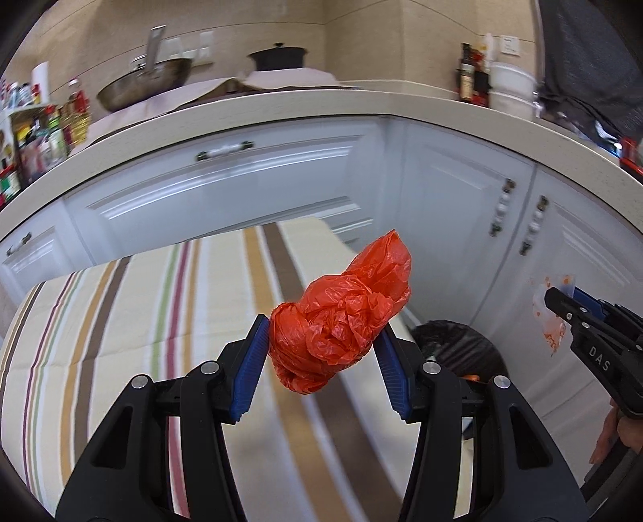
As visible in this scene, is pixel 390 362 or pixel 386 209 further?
pixel 386 209

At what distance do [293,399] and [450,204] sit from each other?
51.0 centimetres

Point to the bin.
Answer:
[454, 345]

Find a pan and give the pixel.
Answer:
(145,80)

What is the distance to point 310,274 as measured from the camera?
0.314m

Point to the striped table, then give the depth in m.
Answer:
[121,321], 0.246 m

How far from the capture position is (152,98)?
40.7cm

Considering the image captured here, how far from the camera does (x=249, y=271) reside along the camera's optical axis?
0.323m

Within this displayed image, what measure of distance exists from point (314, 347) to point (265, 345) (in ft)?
0.087

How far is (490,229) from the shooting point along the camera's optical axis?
0.396 metres

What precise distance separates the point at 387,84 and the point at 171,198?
704 mm

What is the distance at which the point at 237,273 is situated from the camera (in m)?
0.321

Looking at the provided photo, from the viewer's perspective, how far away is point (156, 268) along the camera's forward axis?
33.4 cm

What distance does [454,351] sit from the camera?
48.4cm

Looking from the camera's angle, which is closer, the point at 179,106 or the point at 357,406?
the point at 357,406

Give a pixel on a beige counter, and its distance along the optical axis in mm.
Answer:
(362, 105), 497 mm

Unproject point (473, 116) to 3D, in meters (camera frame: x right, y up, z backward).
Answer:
(0.276, 0.264, -0.336)

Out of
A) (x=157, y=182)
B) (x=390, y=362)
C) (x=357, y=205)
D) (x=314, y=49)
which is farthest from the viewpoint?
(x=314, y=49)

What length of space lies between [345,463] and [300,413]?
0.057 metres

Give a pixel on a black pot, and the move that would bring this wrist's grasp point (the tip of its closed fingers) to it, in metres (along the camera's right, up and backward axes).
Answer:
(277,56), offset (-0.135, 0.648, -0.422)

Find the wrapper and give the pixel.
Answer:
[547, 317]

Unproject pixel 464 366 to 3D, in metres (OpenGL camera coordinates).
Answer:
(0.322, -0.242, -0.462)

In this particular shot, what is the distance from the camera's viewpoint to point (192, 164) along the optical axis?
16.69 inches
